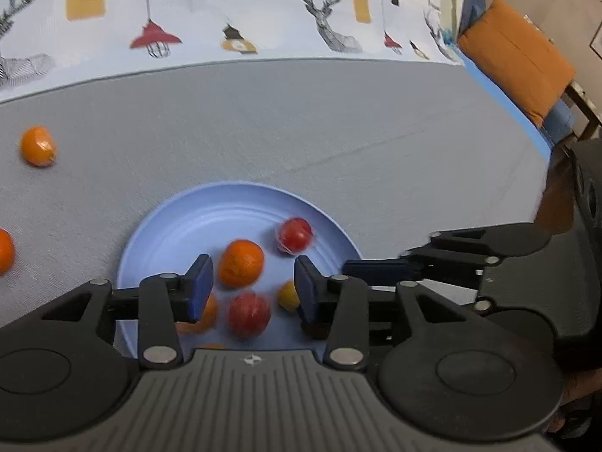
Query: Hooking the light blue plate located at (197, 225) and towing it rightward across the picture would take it which way, toward the centre or away from the centre?
Result: toward the centre
Query: If I push the light blue plate located at (197, 225) from its right side, will it move toward the centre or away from the centre of the photo?
Result: away from the centre
